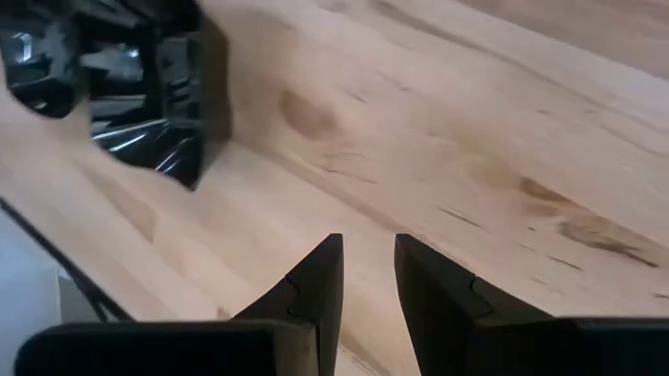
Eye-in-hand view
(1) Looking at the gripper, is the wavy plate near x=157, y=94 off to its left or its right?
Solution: Left
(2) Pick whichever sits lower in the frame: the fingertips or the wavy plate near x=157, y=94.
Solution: The fingertips
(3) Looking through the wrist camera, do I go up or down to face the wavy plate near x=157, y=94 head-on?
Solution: Up
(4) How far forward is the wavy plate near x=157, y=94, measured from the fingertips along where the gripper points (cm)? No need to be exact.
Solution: 10 cm
